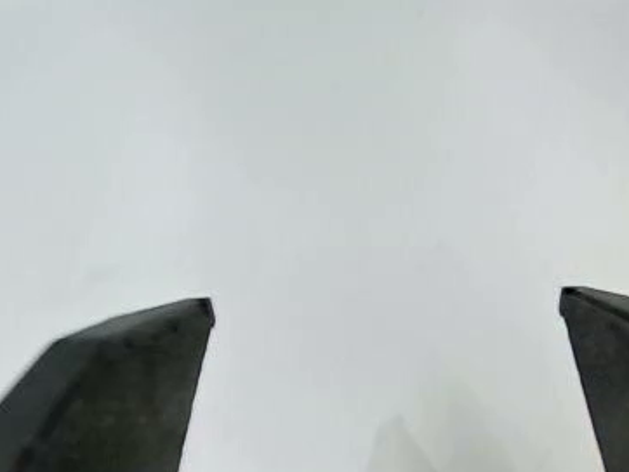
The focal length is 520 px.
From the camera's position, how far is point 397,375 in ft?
0.494

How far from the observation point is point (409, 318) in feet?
0.534

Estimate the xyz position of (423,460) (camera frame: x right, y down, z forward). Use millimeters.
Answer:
(29, 59, 131)

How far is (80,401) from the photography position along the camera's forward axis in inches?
2.44

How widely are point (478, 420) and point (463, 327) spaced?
0.030 m

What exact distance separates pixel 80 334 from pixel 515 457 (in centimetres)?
10.7

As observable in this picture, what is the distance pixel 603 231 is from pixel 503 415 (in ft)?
0.239

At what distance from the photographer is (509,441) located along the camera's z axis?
12.9 centimetres

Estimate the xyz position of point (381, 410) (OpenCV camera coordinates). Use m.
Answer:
(0.019, 0.050, 0.145)

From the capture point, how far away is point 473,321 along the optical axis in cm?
15.5

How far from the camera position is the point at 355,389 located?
15.1cm

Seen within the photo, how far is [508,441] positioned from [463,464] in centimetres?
1.3

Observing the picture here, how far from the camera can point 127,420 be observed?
7.1 cm

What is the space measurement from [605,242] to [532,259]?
0.023 m

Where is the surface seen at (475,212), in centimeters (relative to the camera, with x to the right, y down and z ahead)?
(5.8, -0.8, 18.6)

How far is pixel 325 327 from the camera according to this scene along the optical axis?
0.556ft

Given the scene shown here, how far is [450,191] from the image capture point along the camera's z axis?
0.197 meters
